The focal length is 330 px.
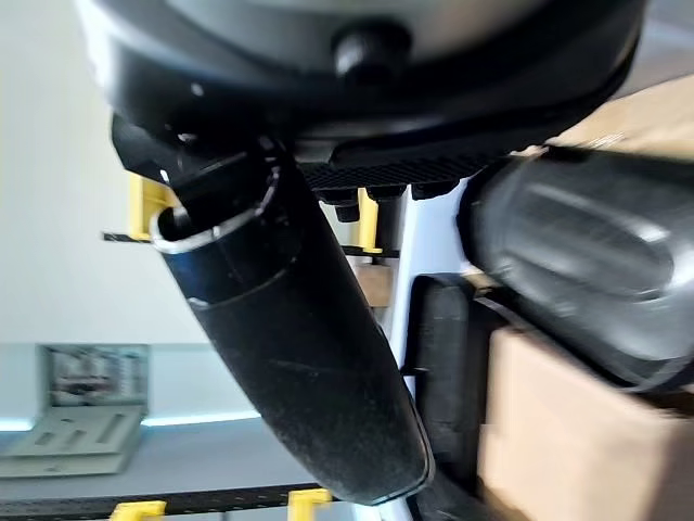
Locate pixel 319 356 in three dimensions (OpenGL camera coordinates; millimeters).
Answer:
(-6, -18, -69)

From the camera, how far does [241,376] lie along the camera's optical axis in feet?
0.228

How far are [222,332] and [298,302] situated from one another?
16mm

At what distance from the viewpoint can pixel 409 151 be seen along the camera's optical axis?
62mm

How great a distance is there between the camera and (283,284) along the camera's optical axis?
0.202 feet

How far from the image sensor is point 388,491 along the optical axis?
0.291ft

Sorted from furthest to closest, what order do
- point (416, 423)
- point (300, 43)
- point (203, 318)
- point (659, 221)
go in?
point (659, 221) → point (416, 423) → point (203, 318) → point (300, 43)

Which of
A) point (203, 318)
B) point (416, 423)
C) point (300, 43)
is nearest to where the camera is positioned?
point (300, 43)

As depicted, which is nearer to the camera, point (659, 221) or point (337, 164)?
point (337, 164)

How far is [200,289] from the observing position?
60 millimetres

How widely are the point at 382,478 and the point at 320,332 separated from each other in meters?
0.049

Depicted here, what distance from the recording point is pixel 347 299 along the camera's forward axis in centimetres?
7.1

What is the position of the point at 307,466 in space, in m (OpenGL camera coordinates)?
(-0.010, -0.049, -0.083)

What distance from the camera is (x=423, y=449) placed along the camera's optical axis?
0.094 meters

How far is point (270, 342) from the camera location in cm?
6.5

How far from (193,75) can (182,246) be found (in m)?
0.027

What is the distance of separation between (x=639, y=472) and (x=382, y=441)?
0.265 metres

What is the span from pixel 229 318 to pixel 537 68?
0.214 ft

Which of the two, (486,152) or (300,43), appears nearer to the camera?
(300,43)

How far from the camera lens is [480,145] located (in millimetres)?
63

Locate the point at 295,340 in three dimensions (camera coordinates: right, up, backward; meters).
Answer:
(-0.010, -0.014, -0.066)

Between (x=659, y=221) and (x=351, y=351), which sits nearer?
(x=351, y=351)

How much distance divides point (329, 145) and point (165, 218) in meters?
0.033
